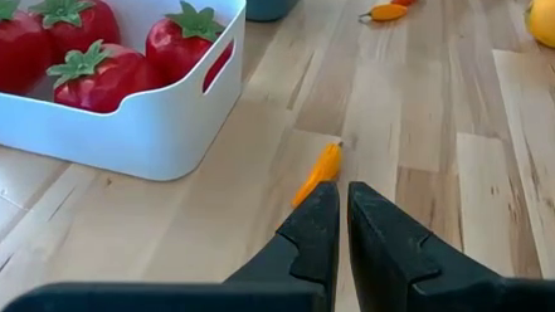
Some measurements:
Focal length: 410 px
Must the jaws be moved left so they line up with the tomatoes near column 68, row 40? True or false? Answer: true
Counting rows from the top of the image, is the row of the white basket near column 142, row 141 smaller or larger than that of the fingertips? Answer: smaller
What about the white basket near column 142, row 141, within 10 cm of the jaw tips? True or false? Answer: false
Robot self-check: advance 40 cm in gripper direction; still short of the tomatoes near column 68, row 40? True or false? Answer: false
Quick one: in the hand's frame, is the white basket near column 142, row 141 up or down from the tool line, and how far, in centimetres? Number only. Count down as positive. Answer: 3.3
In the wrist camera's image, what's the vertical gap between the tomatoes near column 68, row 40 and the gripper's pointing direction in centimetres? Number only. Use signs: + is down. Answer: -1.6
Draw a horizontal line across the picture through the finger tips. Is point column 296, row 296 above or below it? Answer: below
